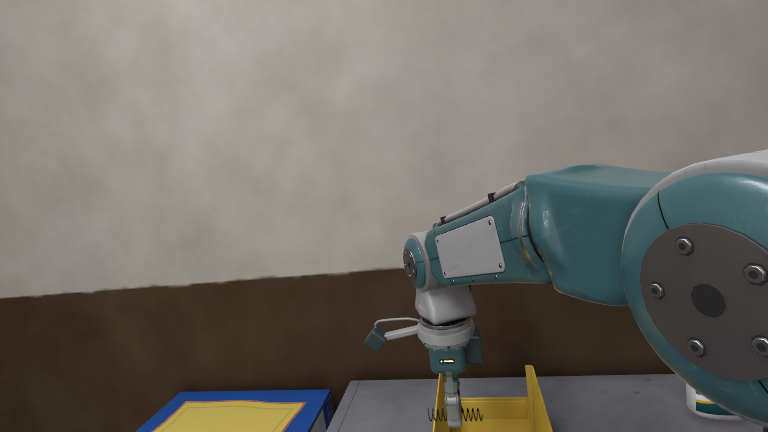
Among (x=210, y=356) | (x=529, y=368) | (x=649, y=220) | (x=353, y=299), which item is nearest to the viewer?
(x=649, y=220)

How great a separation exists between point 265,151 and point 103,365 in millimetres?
716

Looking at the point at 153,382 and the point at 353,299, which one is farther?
the point at 153,382

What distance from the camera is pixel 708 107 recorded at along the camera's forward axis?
736mm

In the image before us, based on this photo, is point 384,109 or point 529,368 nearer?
point 529,368

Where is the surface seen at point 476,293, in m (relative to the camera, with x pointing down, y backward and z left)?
(0.159, -0.867, -0.189)

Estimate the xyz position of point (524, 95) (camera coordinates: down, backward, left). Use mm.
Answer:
(-224, -787, -261)

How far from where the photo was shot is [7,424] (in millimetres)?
1174

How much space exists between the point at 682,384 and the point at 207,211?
101.4 cm

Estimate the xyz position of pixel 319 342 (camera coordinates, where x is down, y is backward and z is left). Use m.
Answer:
(0.285, -0.952, 0.145)

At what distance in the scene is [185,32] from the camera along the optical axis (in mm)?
888

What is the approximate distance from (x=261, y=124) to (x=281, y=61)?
0.135 m

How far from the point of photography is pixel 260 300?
37.89 inches

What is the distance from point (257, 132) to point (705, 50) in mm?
841

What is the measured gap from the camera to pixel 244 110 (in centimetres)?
89.3

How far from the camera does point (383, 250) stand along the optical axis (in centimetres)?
88.8

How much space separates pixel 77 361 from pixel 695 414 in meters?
1.363

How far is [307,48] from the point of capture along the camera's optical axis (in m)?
0.847

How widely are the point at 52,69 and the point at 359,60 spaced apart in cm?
71.7

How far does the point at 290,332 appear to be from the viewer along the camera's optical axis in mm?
962

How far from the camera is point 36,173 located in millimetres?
1017

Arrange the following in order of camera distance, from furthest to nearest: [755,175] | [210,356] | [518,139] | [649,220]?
[210,356] > [518,139] > [649,220] > [755,175]
